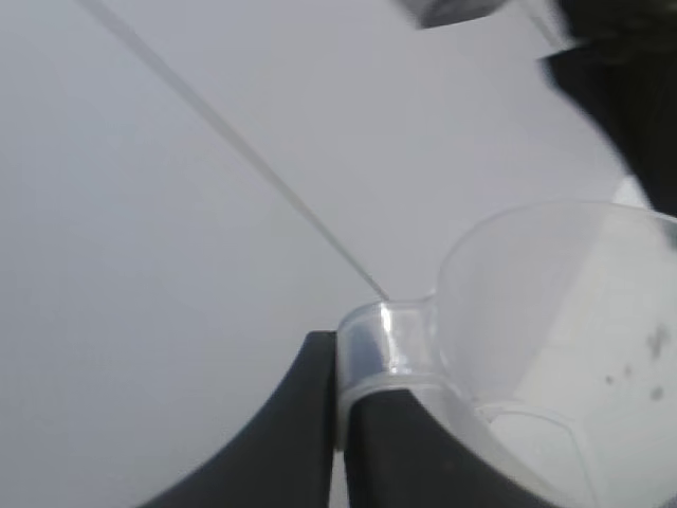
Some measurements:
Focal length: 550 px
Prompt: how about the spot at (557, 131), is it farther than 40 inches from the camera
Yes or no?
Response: No

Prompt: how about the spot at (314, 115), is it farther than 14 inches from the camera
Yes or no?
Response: Yes

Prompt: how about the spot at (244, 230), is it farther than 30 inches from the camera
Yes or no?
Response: No

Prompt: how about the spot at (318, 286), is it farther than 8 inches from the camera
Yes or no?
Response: Yes

